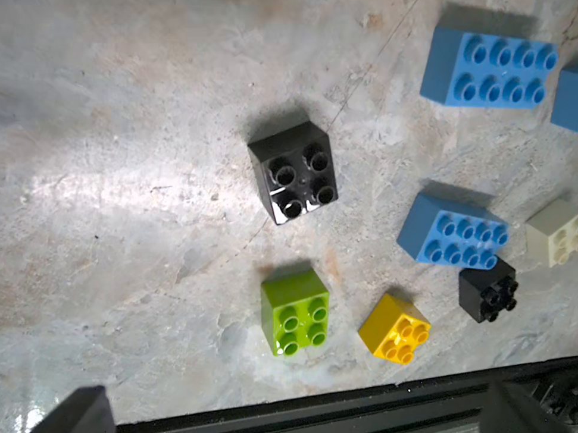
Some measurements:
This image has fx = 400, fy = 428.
[request] What is the separation between the fingertips and the long blue brick seen at [450, 234]? Round it.
[reply] 15 cm.
[request] What is the separation between the fingertips and the lego seen at [482, 71]? Round it.
[reply] 16 cm.
[request] What is the separation between the fingertips and the lime green brick seen at [296, 296]? Round it.
[reply] 11 cm.
